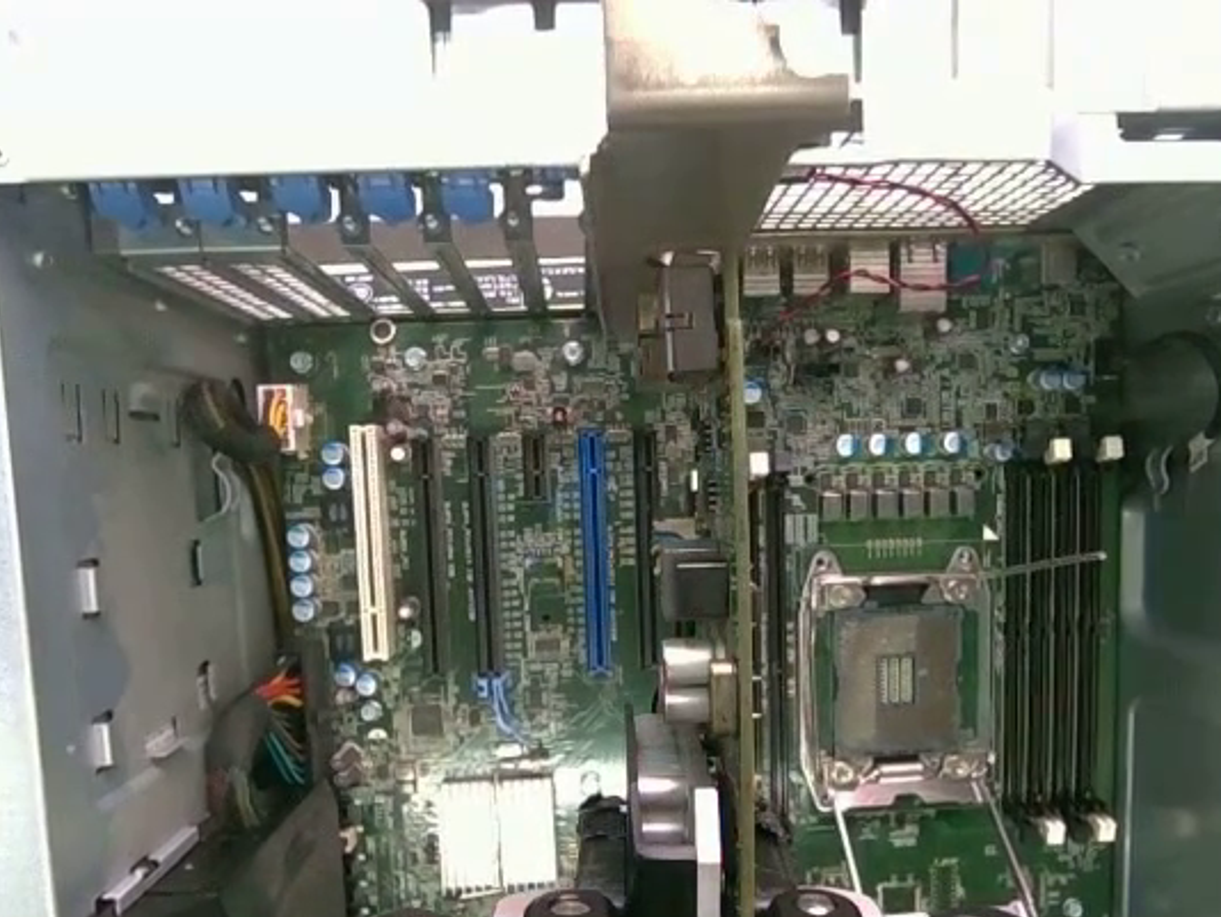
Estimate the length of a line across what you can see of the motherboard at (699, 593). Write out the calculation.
Real size ≈ 31.6 cm
Opposite edges: (293, 593), (1114, 593)
Apparent size = 1114 - 293 = 821 px
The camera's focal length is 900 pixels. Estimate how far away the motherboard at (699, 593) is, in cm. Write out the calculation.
Depth = focal length × real size / apparent size = 900 × 31.6 / 821 = 34.6 cm
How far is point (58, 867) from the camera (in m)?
0.201
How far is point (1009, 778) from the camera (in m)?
0.354
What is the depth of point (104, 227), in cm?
21.9
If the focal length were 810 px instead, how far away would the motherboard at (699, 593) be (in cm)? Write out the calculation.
Depth = focal length × real size / apparent size = 810 × 31.6 / 821 = 31.2 cm
